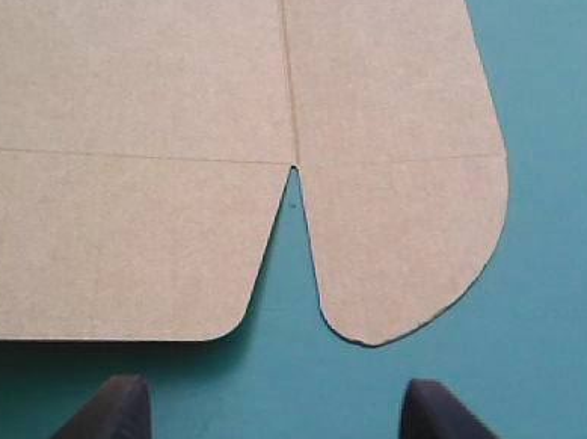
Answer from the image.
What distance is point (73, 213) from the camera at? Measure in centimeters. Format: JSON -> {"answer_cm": 31.7}
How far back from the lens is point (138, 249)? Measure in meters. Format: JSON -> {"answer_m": 0.311}
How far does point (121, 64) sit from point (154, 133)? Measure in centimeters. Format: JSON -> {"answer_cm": 4.8}
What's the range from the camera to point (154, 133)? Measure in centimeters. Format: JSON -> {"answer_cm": 35.7}
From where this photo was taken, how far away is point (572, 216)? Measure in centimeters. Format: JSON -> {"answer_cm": 34.1}
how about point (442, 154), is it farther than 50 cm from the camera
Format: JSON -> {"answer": false}
